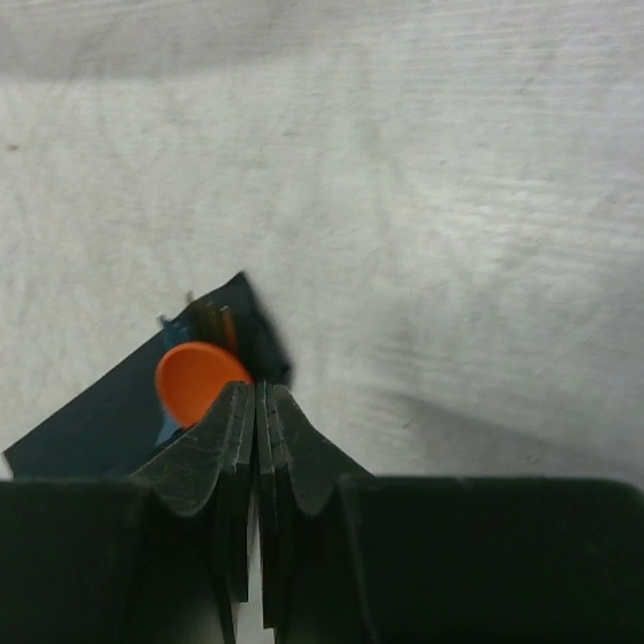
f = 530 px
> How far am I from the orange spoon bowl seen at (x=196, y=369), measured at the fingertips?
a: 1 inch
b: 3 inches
b
